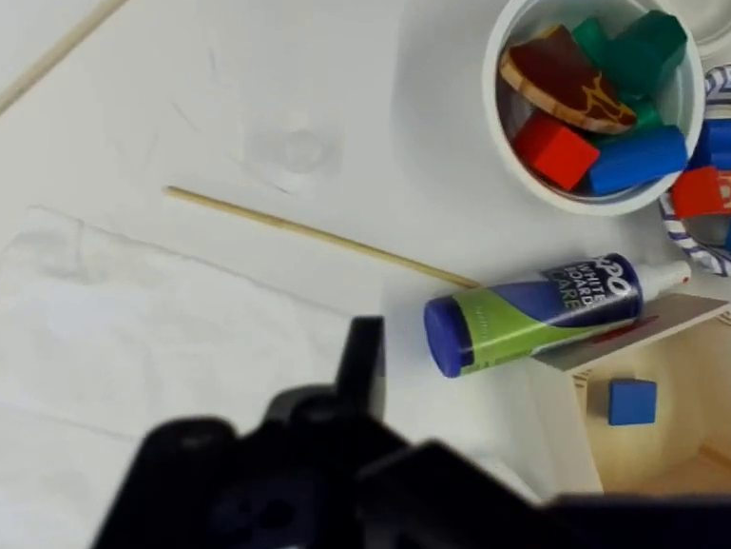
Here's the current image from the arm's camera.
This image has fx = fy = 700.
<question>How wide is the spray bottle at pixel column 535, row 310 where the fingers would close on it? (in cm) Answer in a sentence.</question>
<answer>The spray bottle at pixel column 535, row 310 measures 4.7 centimeters across.</answer>
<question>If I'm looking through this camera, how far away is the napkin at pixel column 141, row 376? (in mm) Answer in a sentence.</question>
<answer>The napkin at pixel column 141, row 376 is at a depth of 414 millimeters.</answer>
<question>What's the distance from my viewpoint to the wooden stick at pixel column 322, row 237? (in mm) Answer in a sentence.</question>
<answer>The camera sees the wooden stick at pixel column 322, row 237 at a depth of 438 millimeters.</answer>
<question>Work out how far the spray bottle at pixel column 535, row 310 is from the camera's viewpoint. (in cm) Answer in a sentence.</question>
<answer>The spray bottle at pixel column 535, row 310 sits 42.8 centimeters from the camera.</answer>
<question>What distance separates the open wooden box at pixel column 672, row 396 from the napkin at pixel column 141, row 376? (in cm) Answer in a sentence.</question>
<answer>The vector from the open wooden box at pixel column 672, row 396 to the napkin at pixel column 141, row 376 has a length of 36.3 centimeters.</answer>
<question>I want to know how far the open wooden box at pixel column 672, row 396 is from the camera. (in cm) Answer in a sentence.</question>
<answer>From the viewpoint of this photo, the open wooden box at pixel column 672, row 396 is 51.3 centimeters away.</answer>
